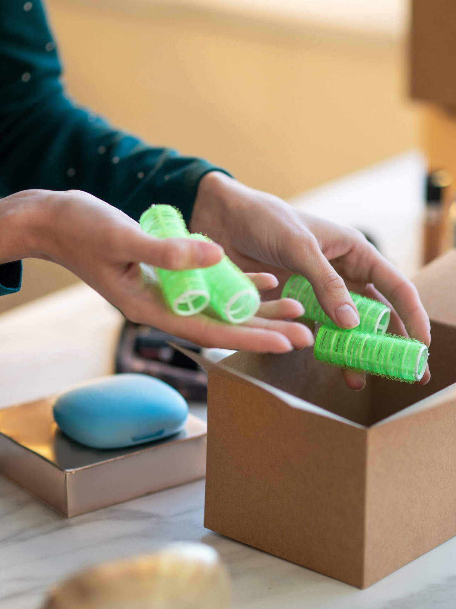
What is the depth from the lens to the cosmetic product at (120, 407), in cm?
133.3
